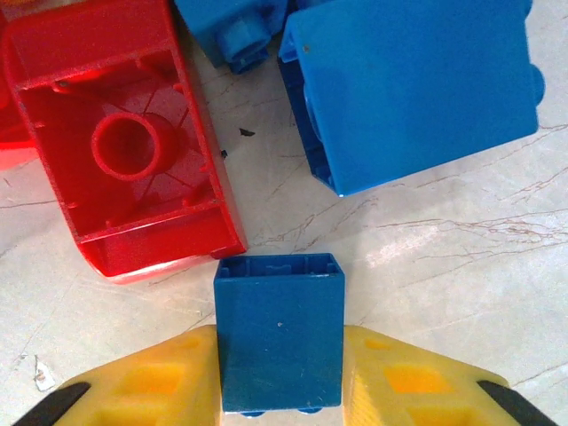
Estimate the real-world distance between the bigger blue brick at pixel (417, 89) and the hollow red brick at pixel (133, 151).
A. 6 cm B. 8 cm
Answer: A.
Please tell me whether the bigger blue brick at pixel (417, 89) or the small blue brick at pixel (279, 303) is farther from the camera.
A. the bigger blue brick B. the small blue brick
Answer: B.
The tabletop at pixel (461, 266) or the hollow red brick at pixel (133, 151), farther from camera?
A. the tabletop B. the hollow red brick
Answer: A.
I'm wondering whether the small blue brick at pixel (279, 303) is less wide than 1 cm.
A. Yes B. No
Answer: B.
